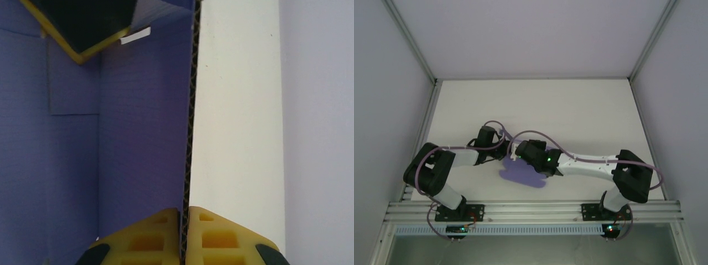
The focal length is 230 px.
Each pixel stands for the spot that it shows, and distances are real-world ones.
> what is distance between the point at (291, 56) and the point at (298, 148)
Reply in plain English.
About 214 mm.
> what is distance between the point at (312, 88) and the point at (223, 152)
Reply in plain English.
About 292 mm.
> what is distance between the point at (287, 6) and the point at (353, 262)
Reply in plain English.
About 618 mm.
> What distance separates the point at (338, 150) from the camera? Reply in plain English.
Roughly 489 mm from the viewpoint.
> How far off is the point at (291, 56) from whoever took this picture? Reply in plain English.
The camera is 492 mm from the point at (291, 56).
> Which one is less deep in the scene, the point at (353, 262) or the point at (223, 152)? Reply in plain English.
The point at (223, 152) is nearer the lens.
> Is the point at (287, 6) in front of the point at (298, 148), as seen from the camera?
yes
